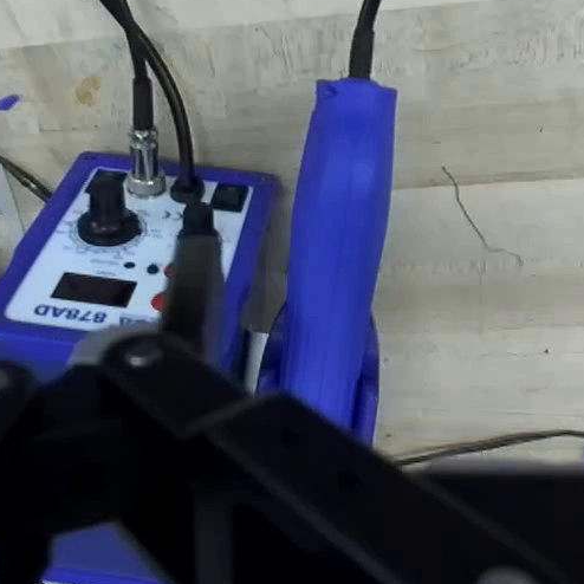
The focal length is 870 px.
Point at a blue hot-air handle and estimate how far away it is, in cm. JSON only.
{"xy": [339, 220], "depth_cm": 33.0}
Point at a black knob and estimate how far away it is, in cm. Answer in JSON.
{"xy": [108, 224], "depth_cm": 37.0}
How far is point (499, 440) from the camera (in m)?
0.504
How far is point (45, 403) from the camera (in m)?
0.111
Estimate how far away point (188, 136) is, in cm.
40.0
